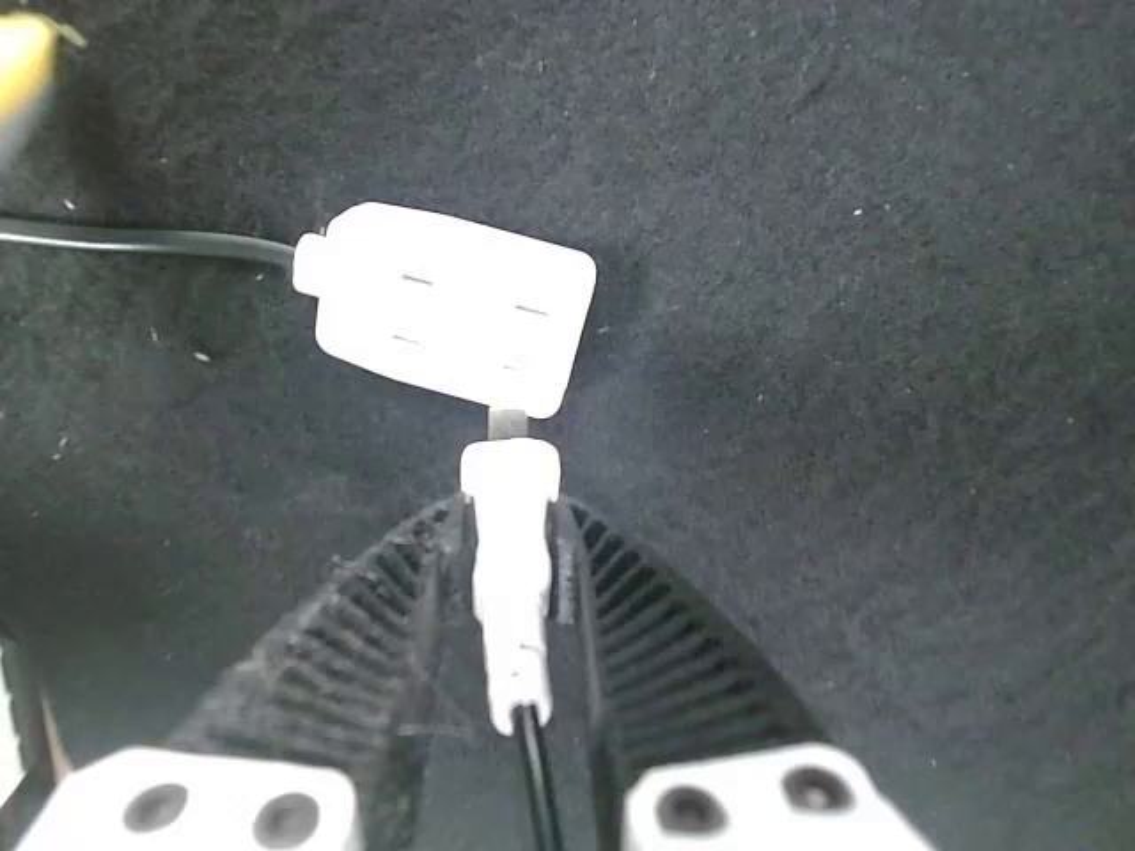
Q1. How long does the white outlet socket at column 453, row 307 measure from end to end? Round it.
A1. 6 centimeters

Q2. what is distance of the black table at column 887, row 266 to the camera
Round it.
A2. 16 centimeters

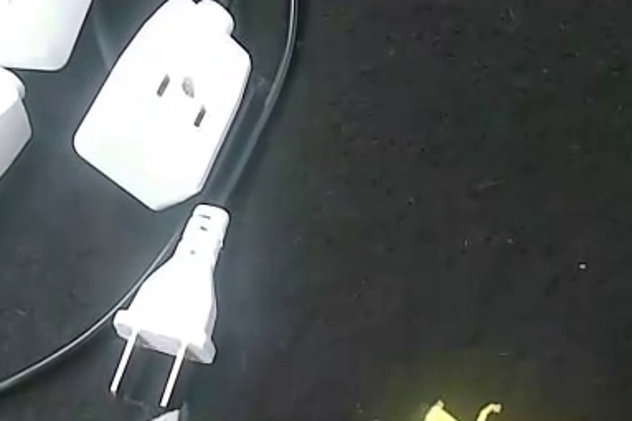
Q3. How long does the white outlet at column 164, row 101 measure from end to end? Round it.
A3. 6 centimeters

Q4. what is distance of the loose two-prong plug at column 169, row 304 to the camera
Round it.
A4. 18 centimeters

